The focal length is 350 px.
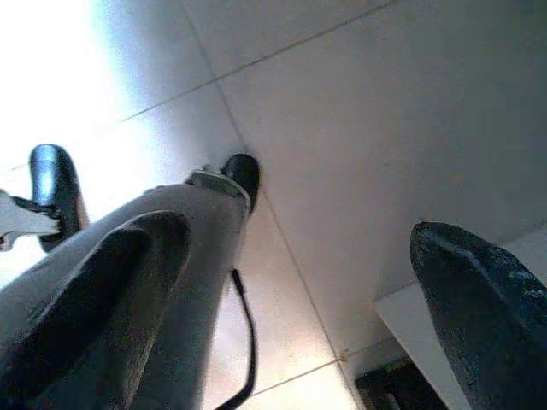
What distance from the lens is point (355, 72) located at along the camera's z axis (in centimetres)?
58.7

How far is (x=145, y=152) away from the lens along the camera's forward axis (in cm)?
59.6

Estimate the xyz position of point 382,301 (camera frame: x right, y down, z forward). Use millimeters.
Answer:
(191, 176, 609)

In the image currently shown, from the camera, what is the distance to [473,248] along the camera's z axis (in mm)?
75

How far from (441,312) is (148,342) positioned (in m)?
0.069

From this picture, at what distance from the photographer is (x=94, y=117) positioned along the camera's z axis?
58.5cm

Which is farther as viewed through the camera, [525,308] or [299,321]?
[299,321]

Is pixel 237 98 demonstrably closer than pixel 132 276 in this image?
No

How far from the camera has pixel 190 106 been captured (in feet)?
1.931

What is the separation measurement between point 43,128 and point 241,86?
344mm

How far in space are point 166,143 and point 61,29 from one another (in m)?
0.243

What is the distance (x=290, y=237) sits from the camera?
2.074 feet

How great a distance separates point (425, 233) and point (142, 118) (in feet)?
1.910

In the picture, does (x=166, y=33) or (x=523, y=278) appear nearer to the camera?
(x=523, y=278)

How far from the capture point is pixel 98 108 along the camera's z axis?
584 mm

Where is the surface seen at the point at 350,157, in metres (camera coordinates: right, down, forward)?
(0.136, -0.077, 0.613)

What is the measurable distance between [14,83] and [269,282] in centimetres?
54.8

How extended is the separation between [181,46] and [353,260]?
1.585ft

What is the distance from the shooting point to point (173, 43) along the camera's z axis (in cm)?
57.2

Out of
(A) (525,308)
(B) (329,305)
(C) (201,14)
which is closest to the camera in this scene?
(A) (525,308)

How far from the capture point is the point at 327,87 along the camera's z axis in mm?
590

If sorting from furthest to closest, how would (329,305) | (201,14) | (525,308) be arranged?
(329,305)
(201,14)
(525,308)

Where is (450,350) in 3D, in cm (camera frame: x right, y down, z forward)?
(4.0, 3.4, 7.9)
